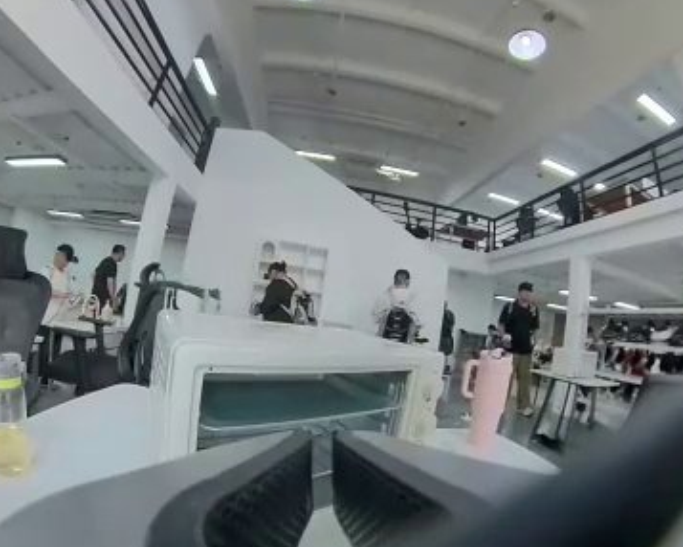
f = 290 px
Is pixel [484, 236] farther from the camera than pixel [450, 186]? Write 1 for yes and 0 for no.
0
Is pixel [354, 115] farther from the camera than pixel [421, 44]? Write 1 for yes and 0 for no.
1
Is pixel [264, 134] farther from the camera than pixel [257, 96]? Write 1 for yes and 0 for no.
0
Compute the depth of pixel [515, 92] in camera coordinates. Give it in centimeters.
496 centimetres
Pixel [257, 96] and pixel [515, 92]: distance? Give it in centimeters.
533 centimetres
